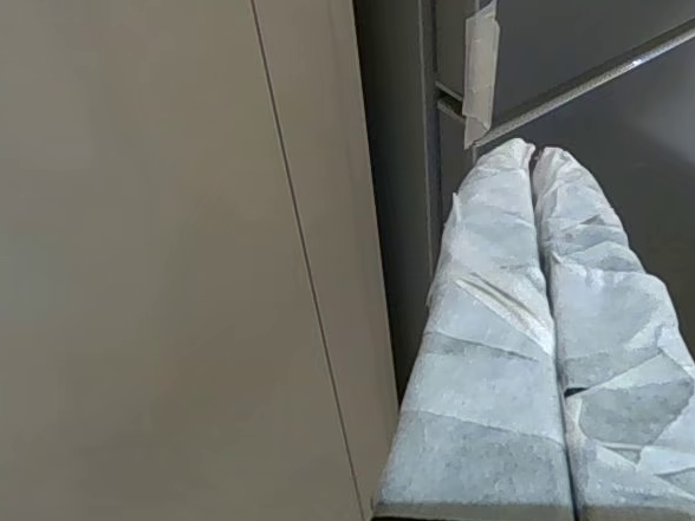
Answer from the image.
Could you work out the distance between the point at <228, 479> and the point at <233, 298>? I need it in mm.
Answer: 237 mm.
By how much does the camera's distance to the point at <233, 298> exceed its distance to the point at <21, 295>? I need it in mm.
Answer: 108 mm.
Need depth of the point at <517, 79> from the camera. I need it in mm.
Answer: 501 mm.
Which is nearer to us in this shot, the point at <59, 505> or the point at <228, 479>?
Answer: The point at <59, 505>.
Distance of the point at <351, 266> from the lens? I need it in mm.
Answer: 667 mm.
